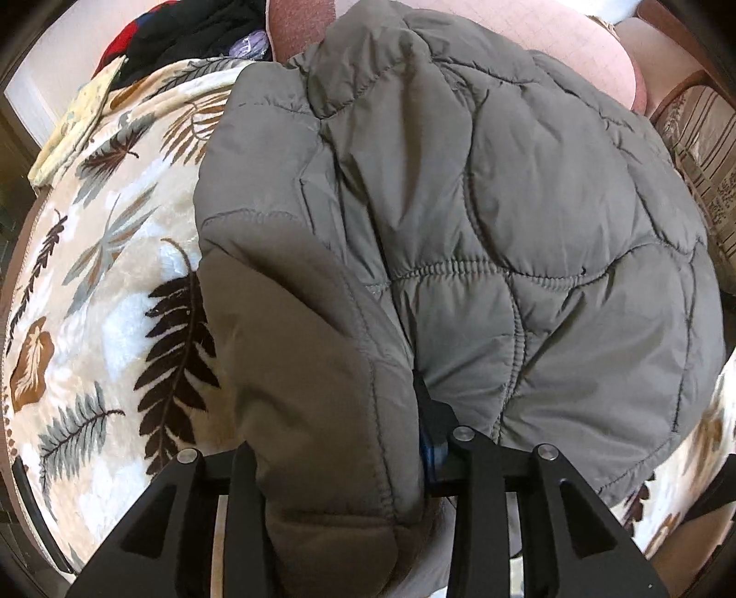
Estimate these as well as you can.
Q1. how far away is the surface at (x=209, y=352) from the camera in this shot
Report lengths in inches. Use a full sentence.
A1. Seen from the camera, the surface at (x=209, y=352) lies at a depth of 6.1 inches.

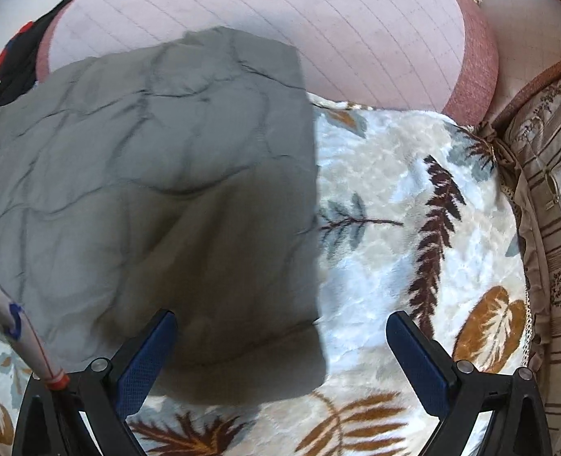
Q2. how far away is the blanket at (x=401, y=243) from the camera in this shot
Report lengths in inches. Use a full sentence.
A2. Seen from the camera, the blanket at (x=401, y=243) lies at a depth of 8.3 inches.

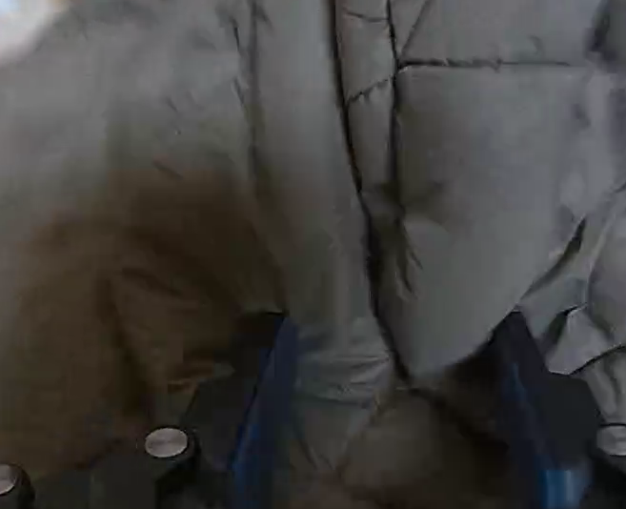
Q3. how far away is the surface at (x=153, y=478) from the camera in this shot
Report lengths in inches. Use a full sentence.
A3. Seen from the camera, the surface at (x=153, y=478) lies at a depth of 2.9 inches.

